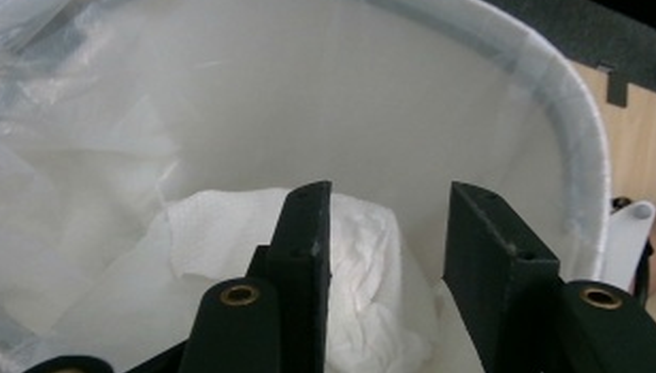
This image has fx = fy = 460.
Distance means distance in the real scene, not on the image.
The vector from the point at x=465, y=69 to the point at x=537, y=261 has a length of 5.6 inches.
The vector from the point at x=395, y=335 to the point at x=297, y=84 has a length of 5.4 inches.
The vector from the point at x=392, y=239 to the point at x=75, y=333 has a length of 6.6 inches.
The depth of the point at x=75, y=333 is 4.5 inches.
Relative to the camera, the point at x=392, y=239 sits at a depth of 9.9 inches.
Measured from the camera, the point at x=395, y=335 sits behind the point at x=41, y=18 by 3.0 inches.
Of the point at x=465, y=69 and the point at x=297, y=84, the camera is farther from the point at x=297, y=84.
